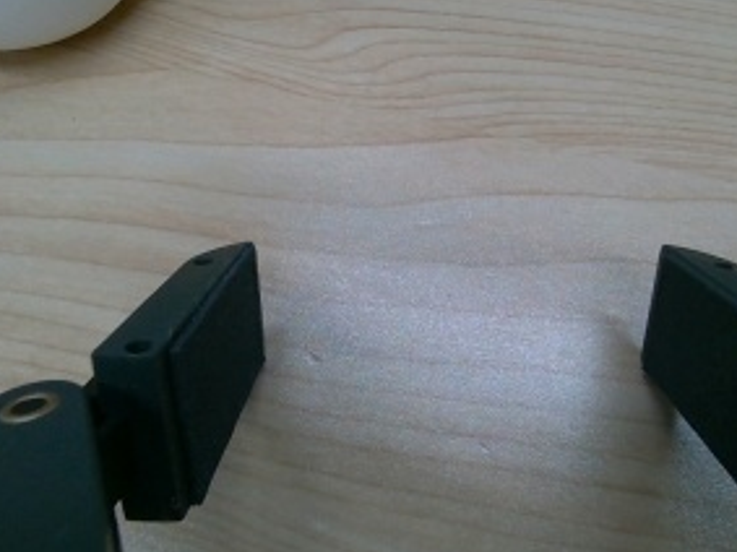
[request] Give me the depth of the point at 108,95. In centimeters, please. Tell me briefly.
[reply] 13.8cm from the camera.
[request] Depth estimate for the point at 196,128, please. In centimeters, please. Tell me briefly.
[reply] Close to 13.1cm.
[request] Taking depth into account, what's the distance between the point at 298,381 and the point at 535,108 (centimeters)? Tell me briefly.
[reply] 8.2cm or so.
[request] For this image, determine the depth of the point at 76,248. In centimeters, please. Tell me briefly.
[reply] Close to 11.9cm.
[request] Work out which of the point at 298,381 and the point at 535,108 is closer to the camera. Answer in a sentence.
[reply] The point at 298,381 is closer.
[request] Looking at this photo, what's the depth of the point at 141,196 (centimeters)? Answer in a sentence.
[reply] The depth is 12.4cm.
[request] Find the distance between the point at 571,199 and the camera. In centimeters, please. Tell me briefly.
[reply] Around 11.8cm.
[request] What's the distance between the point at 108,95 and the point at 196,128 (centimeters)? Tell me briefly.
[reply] Around 2.5cm.
